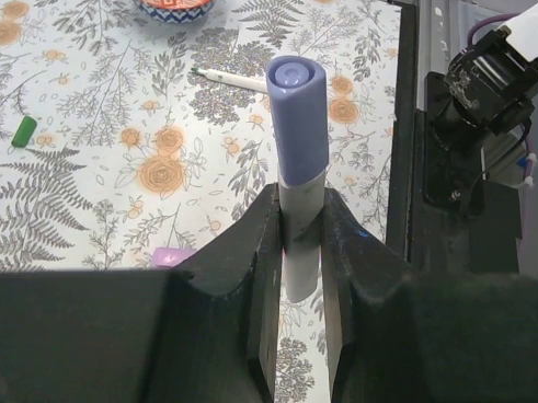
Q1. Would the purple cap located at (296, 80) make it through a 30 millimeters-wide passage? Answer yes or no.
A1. Yes.

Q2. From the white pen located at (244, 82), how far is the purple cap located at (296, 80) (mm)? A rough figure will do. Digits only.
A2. 436

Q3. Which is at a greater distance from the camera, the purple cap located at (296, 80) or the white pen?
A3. white pen

